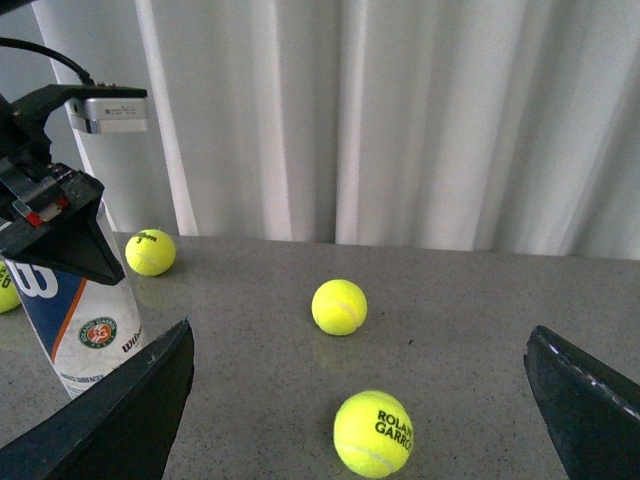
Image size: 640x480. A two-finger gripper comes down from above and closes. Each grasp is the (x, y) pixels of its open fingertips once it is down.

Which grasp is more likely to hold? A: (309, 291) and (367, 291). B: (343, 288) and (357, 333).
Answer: B

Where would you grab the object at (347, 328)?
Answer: [[308, 312], [369, 306]]

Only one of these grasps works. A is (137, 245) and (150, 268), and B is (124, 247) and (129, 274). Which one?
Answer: A

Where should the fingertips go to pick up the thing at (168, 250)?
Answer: [[120, 260], [177, 241]]

